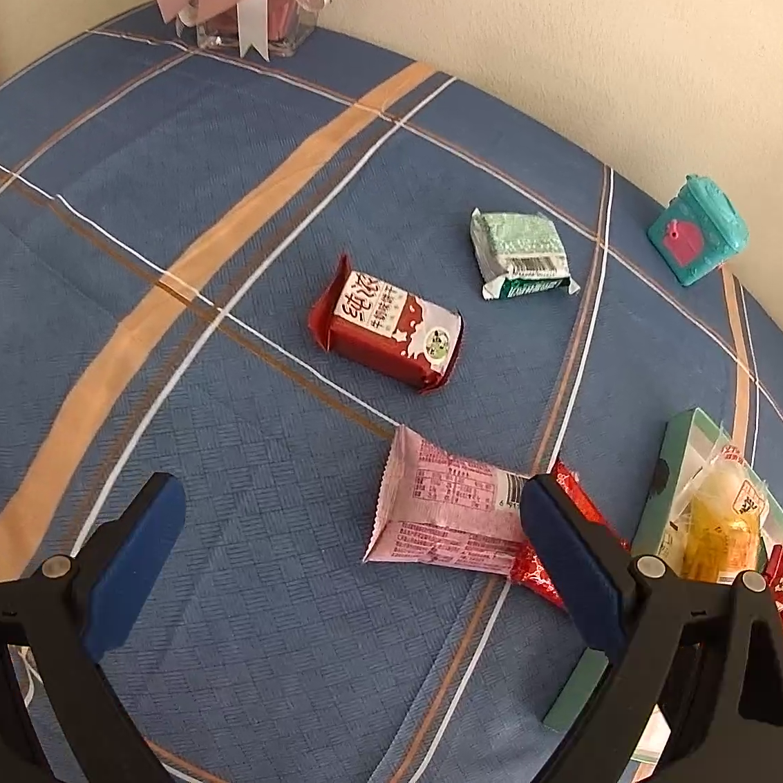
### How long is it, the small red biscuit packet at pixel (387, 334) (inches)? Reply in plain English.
In the real world, the longest dimension of the small red biscuit packet at pixel (387, 334) is about 2.9 inches.

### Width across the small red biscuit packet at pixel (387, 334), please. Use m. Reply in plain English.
The width across the small red biscuit packet at pixel (387, 334) works out to 0.044 metres.

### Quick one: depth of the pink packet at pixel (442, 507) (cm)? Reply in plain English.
The distance between the lens and the pink packet at pixel (442, 507) is 16.8 centimetres.

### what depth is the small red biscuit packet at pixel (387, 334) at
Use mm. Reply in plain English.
The small red biscuit packet at pixel (387, 334) is at a depth of 206 millimetres.

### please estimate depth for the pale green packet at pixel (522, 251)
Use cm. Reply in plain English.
The camera is separated from the pale green packet at pixel (522, 251) by 24.8 centimetres.

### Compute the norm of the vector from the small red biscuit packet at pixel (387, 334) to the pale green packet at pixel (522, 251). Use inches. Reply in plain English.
A string stretched from the small red biscuit packet at pixel (387, 334) to the pale green packet at pixel (522, 251) would measure 4.5 inches.

